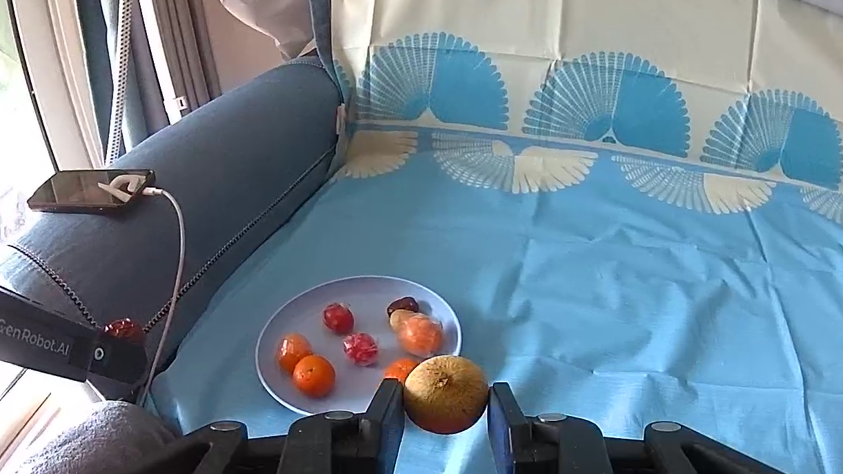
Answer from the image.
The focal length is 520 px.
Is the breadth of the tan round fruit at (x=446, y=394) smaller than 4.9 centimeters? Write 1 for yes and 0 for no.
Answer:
1
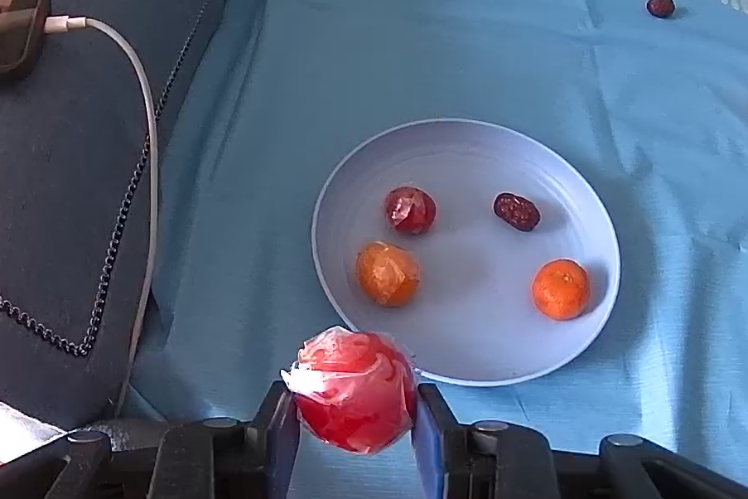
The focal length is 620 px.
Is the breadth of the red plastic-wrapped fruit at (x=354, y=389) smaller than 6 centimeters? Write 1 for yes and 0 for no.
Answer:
1
